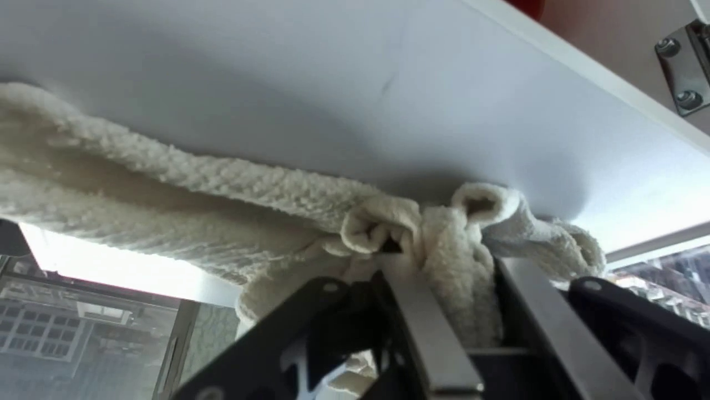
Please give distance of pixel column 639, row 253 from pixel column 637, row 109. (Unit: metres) My estimate is 0.088m.
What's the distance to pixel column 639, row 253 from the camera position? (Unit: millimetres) It's about 172mm away.
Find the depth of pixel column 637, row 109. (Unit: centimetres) It's roughly 11.1cm from the lens.
